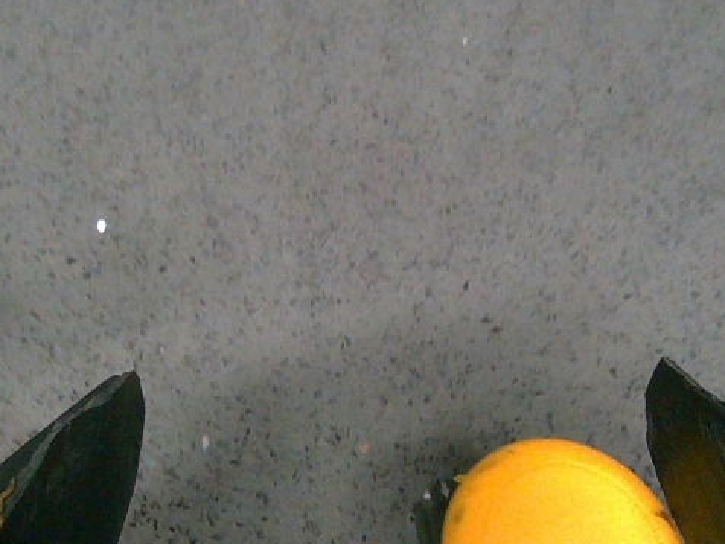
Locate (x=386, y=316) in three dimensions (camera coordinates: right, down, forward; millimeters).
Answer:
(8, 14, 200)

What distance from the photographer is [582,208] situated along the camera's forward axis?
23.3 centimetres

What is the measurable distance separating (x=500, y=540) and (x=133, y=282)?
0.144 meters

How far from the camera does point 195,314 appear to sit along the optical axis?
0.635 ft

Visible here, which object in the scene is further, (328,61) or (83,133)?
(328,61)

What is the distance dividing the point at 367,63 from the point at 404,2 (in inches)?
2.05

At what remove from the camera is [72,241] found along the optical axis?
20.4cm

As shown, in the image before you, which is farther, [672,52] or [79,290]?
[672,52]

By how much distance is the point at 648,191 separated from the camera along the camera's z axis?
24.0cm

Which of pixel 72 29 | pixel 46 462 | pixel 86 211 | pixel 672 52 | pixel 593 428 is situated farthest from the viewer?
pixel 672 52

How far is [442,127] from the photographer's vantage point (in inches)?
9.84

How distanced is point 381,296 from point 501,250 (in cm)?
4.8

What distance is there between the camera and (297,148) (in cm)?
23.7

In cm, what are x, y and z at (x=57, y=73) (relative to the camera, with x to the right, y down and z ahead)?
(-12.9, -8.4, 24.8)

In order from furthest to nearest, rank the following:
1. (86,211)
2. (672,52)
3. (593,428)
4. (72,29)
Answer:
1. (672,52)
2. (72,29)
3. (86,211)
4. (593,428)

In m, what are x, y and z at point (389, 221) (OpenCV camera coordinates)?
(0.009, -0.018, 0.221)

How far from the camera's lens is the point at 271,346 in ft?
0.625

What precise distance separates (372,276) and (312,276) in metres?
0.020

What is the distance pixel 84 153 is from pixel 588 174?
0.196 metres

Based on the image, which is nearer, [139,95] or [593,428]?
[593,428]

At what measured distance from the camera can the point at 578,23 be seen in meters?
0.298

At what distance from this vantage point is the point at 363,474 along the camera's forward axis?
172mm
